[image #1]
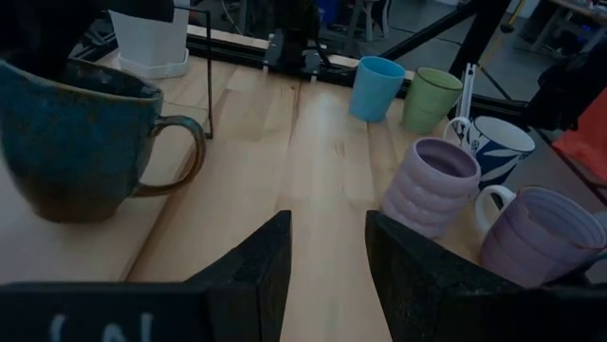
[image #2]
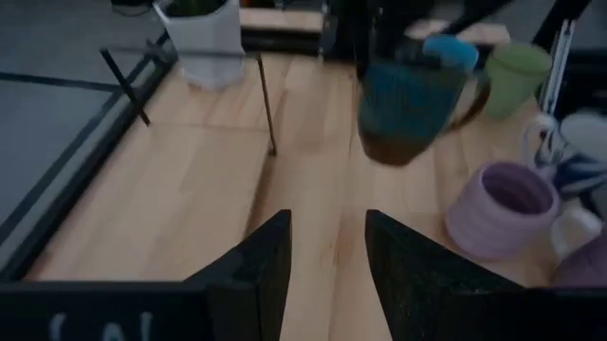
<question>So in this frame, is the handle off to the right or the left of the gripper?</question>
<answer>Right.</answer>
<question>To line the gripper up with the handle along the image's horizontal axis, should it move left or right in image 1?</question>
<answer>Left.</answer>
